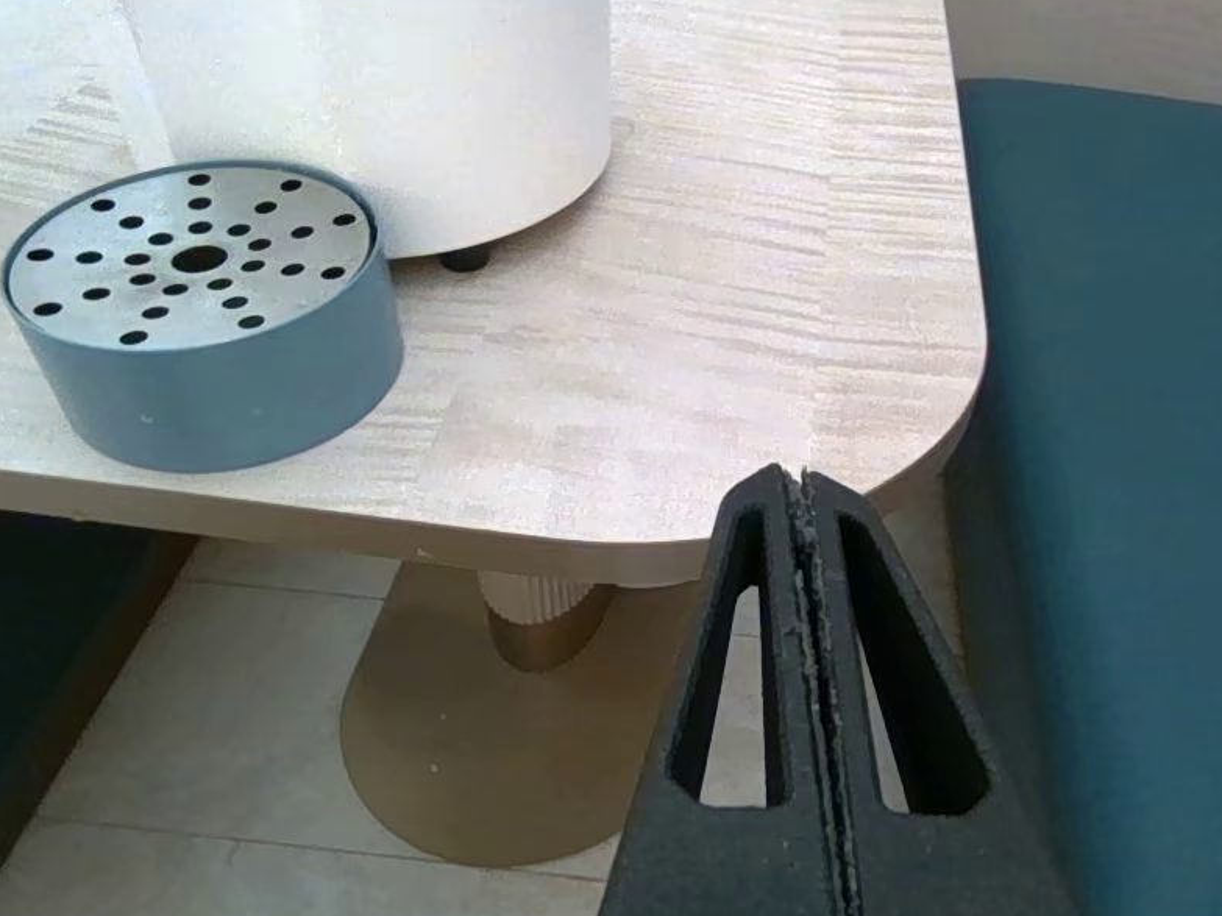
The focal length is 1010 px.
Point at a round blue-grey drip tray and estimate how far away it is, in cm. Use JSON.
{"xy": [200, 276], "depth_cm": 33.5}
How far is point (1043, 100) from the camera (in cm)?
127.8
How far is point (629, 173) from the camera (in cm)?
48.7
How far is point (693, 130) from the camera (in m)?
0.52
